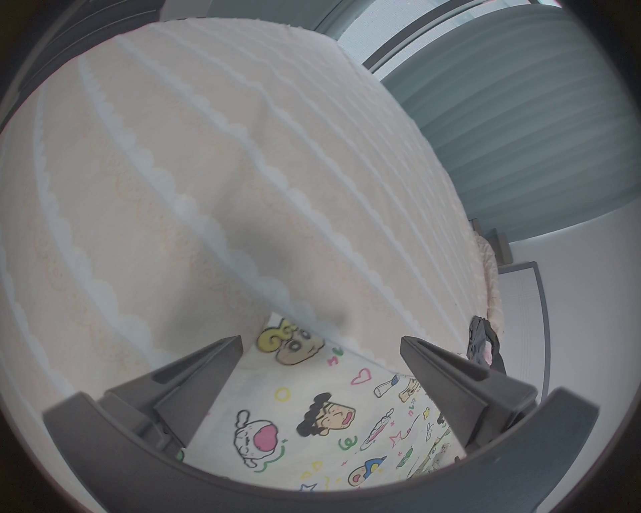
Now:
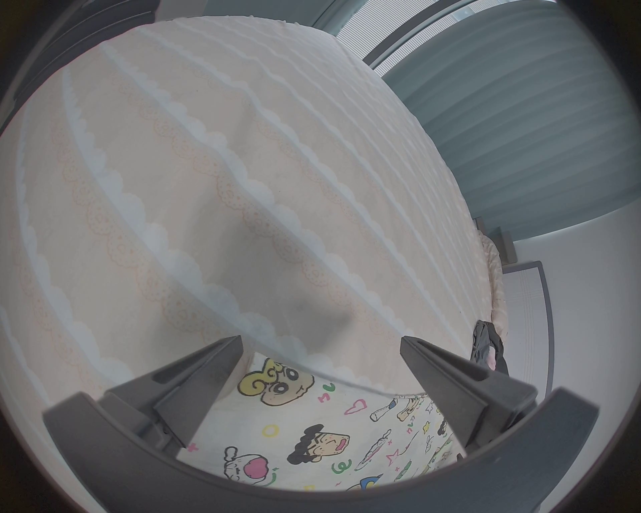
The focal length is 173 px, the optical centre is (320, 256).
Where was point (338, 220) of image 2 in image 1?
[342, 206]
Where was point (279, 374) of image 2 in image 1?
[294, 333]
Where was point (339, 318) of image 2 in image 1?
[345, 290]
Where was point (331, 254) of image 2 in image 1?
[337, 233]
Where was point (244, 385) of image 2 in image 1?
[261, 340]
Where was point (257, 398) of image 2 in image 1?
[273, 355]
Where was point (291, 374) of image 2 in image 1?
[304, 334]
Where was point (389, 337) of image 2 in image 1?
[389, 314]
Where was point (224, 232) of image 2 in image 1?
[247, 206]
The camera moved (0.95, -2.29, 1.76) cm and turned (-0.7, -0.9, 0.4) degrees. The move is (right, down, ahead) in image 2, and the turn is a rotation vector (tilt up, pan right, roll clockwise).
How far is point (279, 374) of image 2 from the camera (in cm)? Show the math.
Match in image 1: (294, 333)
Lens distortion: too large to triangulate
Depth: about 9.2 cm
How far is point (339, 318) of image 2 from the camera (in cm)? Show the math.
Match in image 1: (345, 290)
Lens distortion: small
With the camera's turn undone = (345, 290) rotated by (0.7, 0.9, -0.4) degrees = (348, 288)
Shift in y = 288 - 318 = -30 px
Pixels from centre = 288 - 256 = 32 px
Depth = (focal length * move down - pixels from centre * move ahead) / shift = (173 * (-2.29) - 32 * 1.76) / (-30) = (-396.17 - 56.32) / (-30) = -452.49 / (-30) = 15.1 cm
